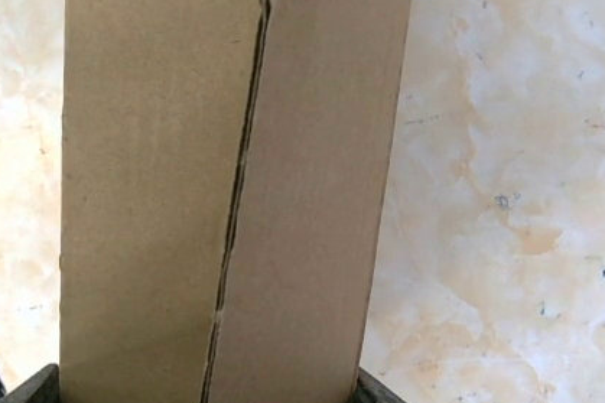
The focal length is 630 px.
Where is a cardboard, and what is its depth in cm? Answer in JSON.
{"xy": [234, 36], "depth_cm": 9.2}
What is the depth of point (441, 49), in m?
0.281
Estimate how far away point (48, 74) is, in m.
0.286
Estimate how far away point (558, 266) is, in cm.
30.4
